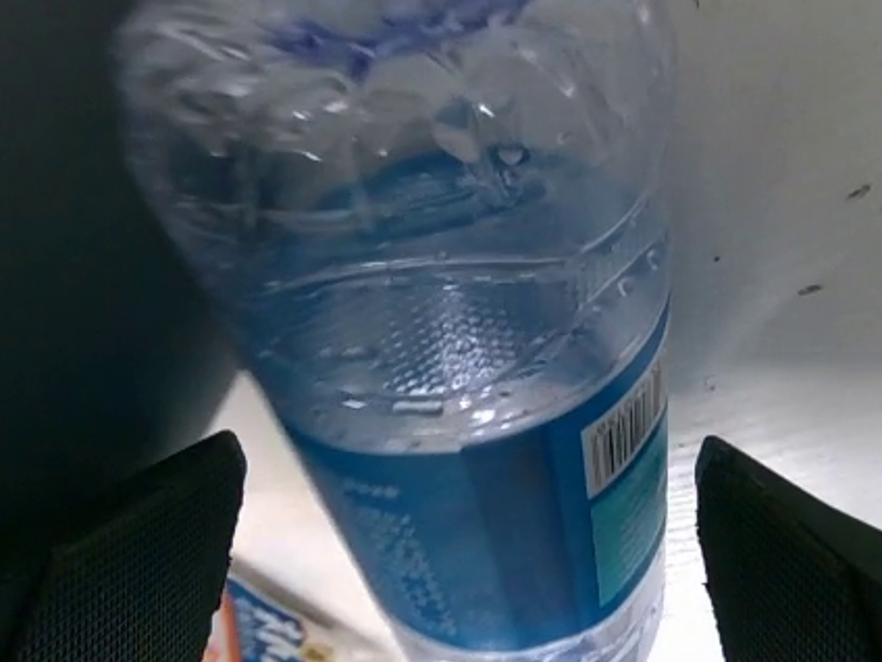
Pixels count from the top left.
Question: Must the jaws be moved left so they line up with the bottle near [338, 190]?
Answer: yes

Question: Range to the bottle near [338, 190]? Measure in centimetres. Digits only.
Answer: 8.8

